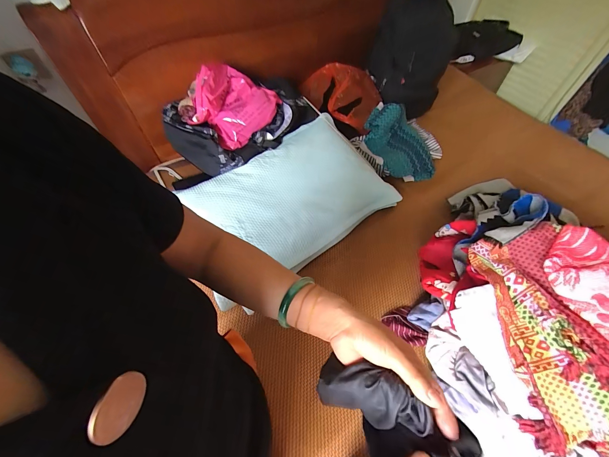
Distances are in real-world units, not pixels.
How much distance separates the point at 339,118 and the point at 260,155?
17.91 inches

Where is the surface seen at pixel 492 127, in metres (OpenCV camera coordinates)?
(0.820, -0.439, 1.196)

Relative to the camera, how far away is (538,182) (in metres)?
1.169

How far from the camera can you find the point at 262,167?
0.972m

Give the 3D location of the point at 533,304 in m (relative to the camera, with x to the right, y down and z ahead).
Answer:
(0.490, 0.162, 0.586)

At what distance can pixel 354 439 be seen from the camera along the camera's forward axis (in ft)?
2.149

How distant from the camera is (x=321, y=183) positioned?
3.163 ft

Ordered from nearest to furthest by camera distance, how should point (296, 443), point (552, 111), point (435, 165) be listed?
point (296, 443) → point (435, 165) → point (552, 111)

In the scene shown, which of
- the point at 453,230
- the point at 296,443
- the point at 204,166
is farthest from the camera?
the point at 204,166

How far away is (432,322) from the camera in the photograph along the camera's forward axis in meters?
0.772

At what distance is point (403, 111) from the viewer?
122.9 centimetres

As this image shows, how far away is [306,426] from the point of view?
2.260 feet

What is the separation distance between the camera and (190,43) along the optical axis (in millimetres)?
1180

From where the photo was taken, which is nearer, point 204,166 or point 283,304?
point 283,304

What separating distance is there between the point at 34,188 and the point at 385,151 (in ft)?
3.773

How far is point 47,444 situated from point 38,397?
0.064 feet

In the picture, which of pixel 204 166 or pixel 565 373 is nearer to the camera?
pixel 565 373

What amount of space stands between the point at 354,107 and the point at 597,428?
1.165 m

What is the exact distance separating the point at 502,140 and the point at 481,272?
845mm

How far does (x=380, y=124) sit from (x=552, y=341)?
35.30 inches

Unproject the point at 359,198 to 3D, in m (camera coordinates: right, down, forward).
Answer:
(0.185, -0.101, 0.927)

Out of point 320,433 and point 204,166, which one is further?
point 204,166

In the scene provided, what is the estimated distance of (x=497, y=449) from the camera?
0.573 meters
